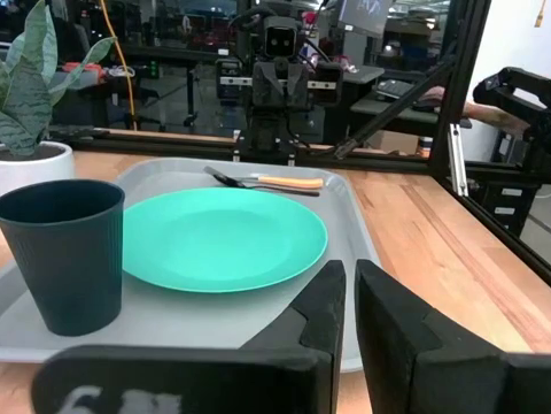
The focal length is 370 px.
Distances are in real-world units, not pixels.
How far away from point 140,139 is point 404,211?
542mm

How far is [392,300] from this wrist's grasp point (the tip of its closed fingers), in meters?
0.033

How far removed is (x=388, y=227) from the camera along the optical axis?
0.538 m

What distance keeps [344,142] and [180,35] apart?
2902 mm

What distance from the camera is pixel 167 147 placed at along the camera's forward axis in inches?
29.76

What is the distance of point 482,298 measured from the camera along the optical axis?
38.6 centimetres

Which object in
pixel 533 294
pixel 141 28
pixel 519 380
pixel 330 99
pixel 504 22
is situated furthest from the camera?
pixel 141 28

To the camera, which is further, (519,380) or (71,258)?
(71,258)

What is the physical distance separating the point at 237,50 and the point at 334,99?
174 millimetres

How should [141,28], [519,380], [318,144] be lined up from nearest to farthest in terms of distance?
[519,380], [318,144], [141,28]

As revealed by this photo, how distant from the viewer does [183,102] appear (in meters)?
3.414

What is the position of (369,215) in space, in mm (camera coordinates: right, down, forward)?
(147, 13, 568)

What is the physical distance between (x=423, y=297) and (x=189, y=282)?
9.54 inches

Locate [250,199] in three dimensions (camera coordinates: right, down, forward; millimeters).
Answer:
(-34, -11, 554)

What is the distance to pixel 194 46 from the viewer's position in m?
3.247

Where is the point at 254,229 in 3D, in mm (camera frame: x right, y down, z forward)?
(-26, 29, 494)

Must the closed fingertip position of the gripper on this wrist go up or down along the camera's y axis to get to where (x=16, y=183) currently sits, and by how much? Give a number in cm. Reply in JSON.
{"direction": "up", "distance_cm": 4.7}

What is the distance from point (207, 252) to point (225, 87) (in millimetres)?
263

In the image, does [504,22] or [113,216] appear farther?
[504,22]

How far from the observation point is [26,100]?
0.439 metres

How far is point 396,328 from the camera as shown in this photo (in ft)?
0.211

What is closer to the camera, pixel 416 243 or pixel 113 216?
pixel 113 216

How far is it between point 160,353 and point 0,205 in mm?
299

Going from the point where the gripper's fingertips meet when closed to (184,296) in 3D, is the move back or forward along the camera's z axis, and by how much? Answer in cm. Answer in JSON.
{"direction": "forward", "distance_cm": 25.7}

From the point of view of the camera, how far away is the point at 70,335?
310 millimetres

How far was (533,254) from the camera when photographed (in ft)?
1.556

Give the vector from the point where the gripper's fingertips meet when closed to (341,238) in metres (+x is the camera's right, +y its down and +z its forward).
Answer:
(0.067, 0.022, 0.381)
